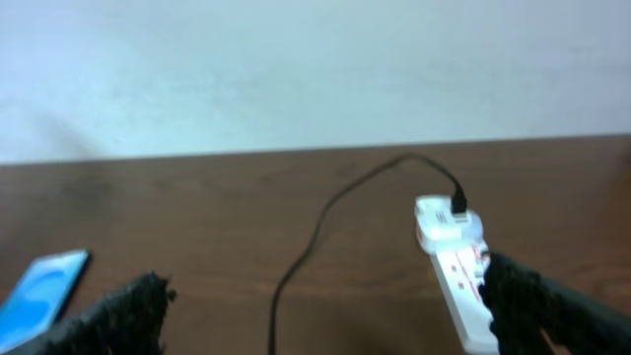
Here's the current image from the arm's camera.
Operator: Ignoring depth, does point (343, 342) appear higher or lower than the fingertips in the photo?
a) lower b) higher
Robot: a
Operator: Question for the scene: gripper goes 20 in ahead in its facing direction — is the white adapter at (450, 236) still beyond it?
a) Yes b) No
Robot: b
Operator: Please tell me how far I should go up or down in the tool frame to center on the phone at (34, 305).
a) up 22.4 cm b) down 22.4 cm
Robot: b
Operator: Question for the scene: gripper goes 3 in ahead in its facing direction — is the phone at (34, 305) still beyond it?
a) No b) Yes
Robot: b
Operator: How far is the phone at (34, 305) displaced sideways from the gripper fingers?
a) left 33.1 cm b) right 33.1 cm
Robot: a
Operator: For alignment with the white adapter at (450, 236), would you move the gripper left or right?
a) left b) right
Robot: b
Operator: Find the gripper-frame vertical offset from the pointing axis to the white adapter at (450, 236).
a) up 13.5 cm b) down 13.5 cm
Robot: b
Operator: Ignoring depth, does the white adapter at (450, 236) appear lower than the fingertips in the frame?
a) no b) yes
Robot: a
